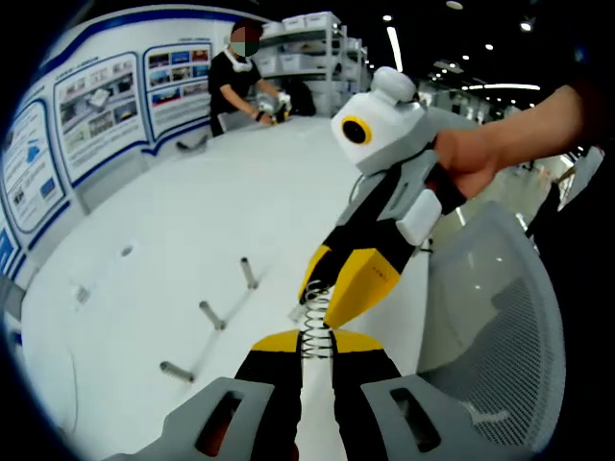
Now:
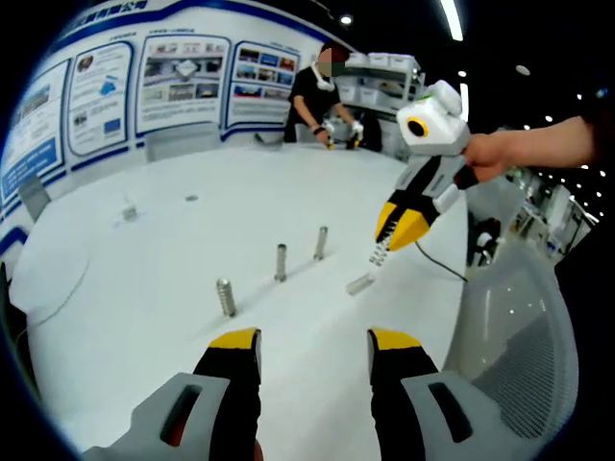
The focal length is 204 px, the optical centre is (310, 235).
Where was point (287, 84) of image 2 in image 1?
[204, 75]
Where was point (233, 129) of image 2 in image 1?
[161, 139]
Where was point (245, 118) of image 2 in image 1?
[170, 124]
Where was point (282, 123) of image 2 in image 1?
[207, 116]
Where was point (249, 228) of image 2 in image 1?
[182, 270]
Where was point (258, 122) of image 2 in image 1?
[184, 123]
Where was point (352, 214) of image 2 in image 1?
[286, 209]
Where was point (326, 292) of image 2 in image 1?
[270, 327]
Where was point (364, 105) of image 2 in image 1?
[287, 72]
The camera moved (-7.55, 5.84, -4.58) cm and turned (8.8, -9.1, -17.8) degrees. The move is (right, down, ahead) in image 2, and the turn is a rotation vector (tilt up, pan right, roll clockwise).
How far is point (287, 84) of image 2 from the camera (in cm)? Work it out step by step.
In image 1: (204, 75)
Lens distortion: too large to triangulate
Depth by eye ≈ 212.3 cm
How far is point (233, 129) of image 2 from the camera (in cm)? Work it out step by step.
In image 1: (161, 139)
Lens distortion: too large to triangulate
Depth by eye ≈ 198.1 cm
